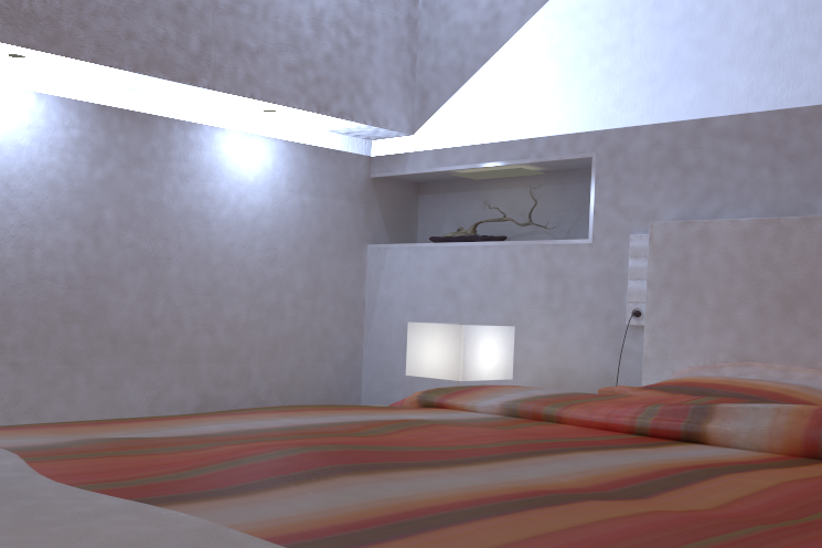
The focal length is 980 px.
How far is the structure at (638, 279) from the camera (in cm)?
308.2
